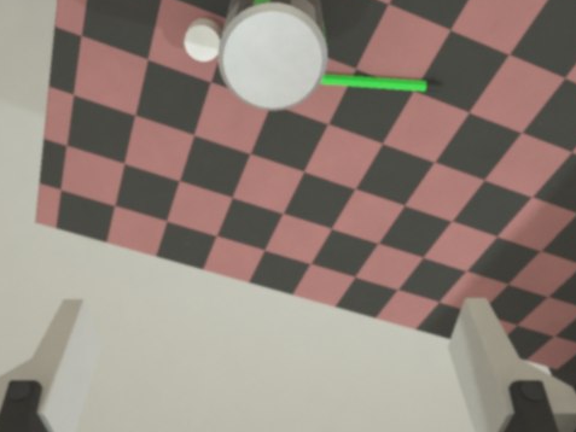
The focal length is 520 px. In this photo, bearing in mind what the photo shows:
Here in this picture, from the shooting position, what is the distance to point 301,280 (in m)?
0.637

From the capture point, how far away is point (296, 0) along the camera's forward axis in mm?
348

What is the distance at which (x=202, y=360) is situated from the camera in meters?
1.930

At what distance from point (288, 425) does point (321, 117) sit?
6.512 ft

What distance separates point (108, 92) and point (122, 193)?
11.7 cm

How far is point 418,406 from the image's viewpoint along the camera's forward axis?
2112 mm

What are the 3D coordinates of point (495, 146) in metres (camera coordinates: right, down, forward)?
(0.203, -0.067, 0.522)

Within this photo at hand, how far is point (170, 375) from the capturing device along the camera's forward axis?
199.5 cm

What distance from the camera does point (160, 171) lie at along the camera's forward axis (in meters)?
0.539

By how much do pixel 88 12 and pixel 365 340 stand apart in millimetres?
1605

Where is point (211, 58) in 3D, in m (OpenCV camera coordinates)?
(-0.065, -0.134, 0.447)

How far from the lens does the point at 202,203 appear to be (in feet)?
1.850

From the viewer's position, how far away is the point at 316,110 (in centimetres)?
49.7

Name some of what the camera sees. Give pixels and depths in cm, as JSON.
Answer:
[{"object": "can", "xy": [273, 39], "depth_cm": 34.4}, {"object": "cap", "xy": [203, 39], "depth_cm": 43.7}, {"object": "pencil", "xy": [382, 82], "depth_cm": 47.1}]
